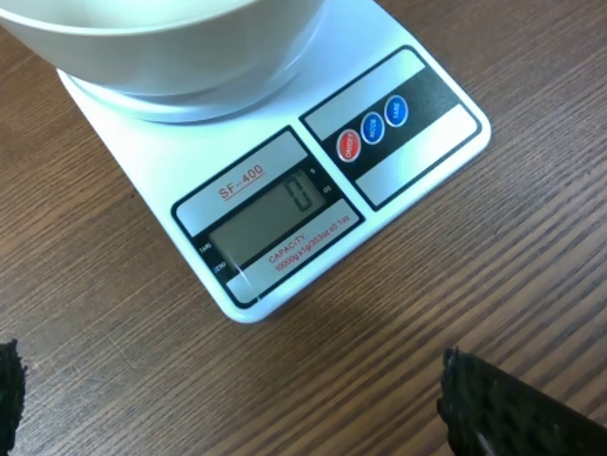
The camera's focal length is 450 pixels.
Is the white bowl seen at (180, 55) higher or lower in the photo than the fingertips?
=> Higher.
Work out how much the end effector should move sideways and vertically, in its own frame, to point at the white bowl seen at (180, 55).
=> Left 1.9cm / up 5.5cm.
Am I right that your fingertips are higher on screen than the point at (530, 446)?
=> Yes.
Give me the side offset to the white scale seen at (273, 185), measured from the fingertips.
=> Right 1.5cm.
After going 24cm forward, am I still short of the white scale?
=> No.
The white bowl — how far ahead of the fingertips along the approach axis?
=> About 8.1cm.
